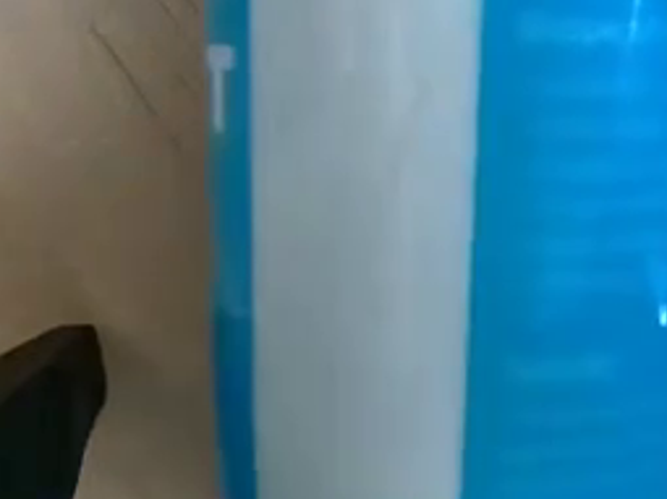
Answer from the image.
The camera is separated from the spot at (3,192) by 95 mm.
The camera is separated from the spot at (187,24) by 92 mm.
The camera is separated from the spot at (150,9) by 91 mm.
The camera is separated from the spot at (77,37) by 92 mm.
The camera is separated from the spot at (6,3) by 90 mm.
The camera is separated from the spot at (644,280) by 60 mm.
